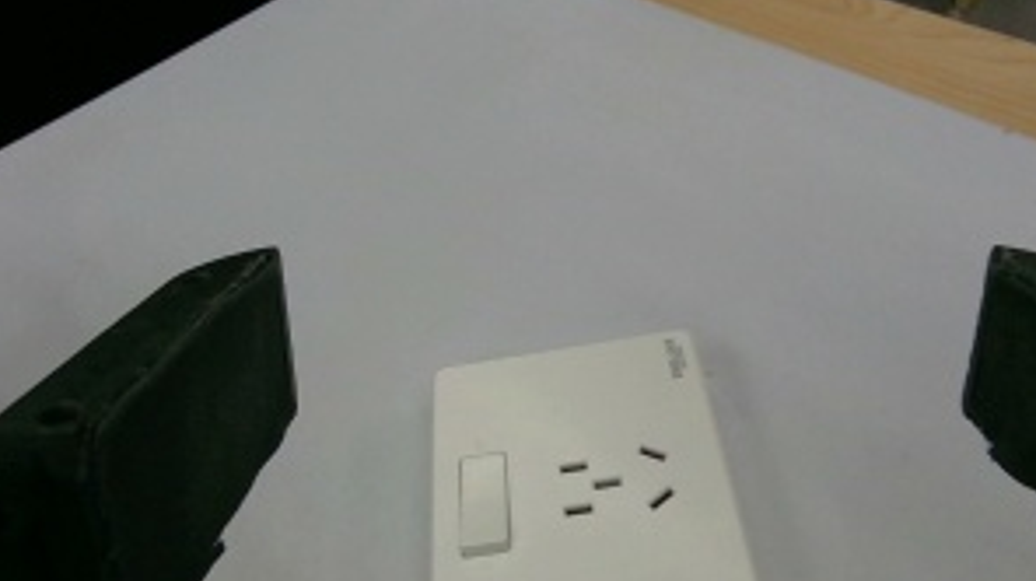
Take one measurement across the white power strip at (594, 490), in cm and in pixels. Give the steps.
True size ≈ 8.4 cm
Edges: (435, 490), (729, 490)
Size in pixels = 729 - 435 = 294 px
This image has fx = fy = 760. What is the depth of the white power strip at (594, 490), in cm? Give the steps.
Distance = focal length · true size / size in pixels = 760 · 8.4 / 294 = 21.7 cm
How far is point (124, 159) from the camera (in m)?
0.398
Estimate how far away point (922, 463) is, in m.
0.233
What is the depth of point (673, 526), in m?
0.205
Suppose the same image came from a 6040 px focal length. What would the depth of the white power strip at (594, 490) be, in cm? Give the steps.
Distance = focal length · true size / size in pixels = 6040 · 8.4 / 294 = 172.6 cm
